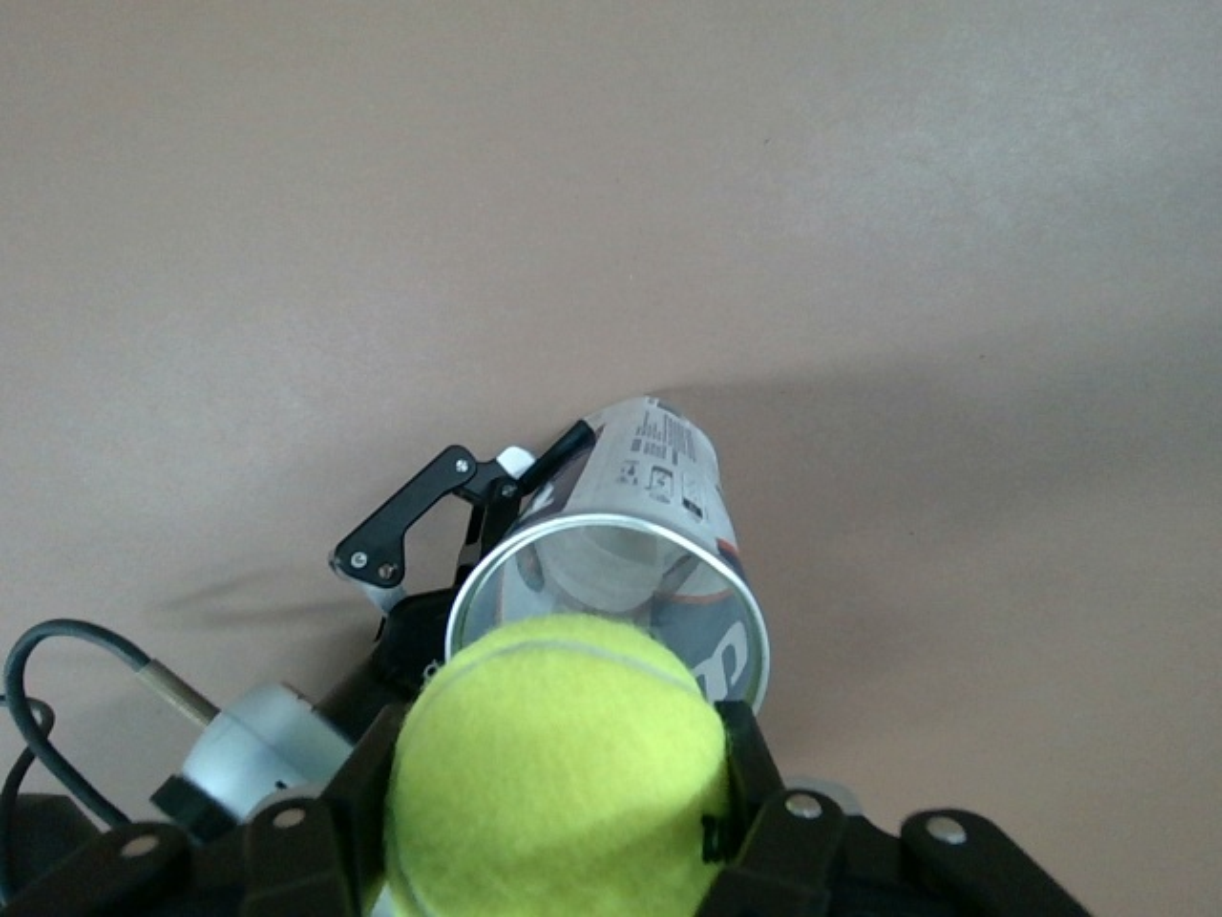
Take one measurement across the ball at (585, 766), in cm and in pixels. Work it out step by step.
True size: about 5.7 cm
Edges: (392, 766), (726, 766)
Apparent size = 726 - 392 = 334 px
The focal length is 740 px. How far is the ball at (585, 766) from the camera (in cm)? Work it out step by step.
Depth = focal length * true size / apparent size = 740 * 5.7 / 334 = 12.6 cm
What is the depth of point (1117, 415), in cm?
34.5
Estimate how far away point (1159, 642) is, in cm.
36.5
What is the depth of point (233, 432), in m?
0.392
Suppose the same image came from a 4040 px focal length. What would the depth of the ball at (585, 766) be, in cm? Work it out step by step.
Depth = focal length * true size / apparent size = 4040 * 5.7 / 334 = 68.9 cm
